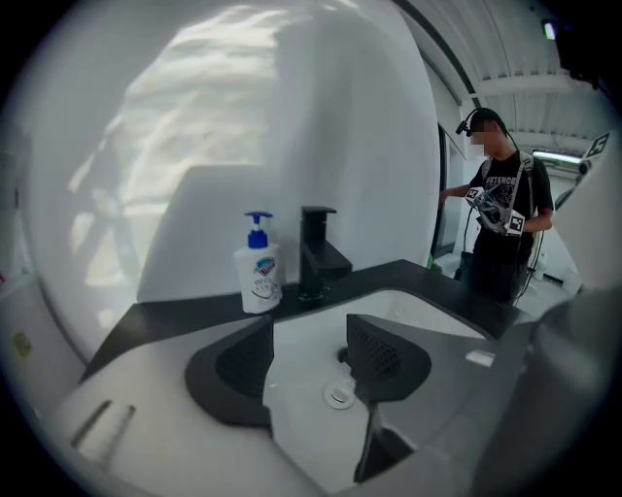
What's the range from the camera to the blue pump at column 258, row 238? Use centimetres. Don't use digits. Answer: twenty-one centimetres
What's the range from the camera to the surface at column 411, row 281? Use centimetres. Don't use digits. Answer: thirty-five centimetres
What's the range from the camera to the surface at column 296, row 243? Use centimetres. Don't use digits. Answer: thirty-two centimetres
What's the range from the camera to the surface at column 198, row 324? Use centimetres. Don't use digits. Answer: nineteen centimetres
